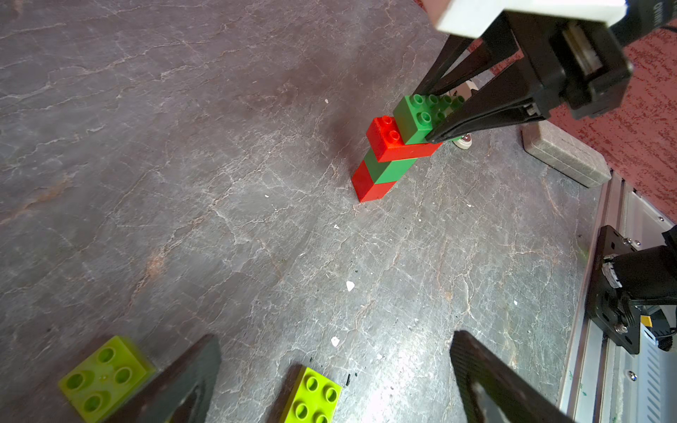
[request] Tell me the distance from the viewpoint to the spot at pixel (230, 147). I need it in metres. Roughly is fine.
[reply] The camera is 0.26 m from the spot at pixel (230, 147).
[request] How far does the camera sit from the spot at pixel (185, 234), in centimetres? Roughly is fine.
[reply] Maybe 21 cm.
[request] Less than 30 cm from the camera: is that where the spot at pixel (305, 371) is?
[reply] Yes
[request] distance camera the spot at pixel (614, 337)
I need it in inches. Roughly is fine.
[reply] Estimated at 12 in.
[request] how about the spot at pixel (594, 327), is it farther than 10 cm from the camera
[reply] Yes
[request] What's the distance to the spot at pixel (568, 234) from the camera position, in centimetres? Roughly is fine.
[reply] Somewhere near 38 cm.
